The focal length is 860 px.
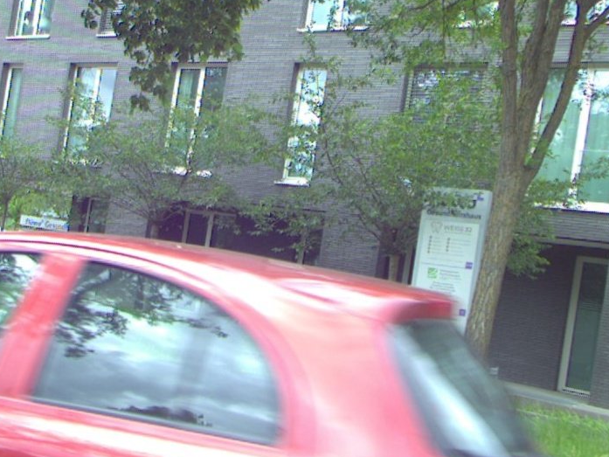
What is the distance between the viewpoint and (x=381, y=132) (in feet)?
54.2

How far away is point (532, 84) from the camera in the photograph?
8951 millimetres

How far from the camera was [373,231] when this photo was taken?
15410 mm

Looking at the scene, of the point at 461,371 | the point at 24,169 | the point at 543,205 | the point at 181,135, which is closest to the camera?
the point at 461,371

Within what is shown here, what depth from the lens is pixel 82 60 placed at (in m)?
23.2

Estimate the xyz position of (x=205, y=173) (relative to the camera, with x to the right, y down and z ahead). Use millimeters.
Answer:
(-2478, -1303, 21202)

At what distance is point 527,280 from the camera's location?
18.8m

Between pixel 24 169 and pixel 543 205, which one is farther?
pixel 24 169

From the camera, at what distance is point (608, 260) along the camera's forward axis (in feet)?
60.9

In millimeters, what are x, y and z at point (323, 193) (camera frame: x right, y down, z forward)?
(296, -633, 16547)

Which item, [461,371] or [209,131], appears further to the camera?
[209,131]

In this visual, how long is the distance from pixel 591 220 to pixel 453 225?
4.35 meters

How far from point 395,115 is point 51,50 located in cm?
1221

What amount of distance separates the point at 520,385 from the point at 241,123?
52.1 feet

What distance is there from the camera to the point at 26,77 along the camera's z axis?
79.5 ft

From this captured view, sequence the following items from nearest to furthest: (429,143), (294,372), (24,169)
(294,372) → (429,143) → (24,169)

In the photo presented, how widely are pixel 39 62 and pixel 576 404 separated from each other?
78.2ft

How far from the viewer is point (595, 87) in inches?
396

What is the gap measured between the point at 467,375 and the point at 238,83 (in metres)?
19.3

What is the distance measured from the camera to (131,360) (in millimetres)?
3819

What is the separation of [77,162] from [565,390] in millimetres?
17376

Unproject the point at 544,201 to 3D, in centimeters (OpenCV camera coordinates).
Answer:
(374, -41, 1465)

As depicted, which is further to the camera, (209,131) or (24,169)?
(24,169)
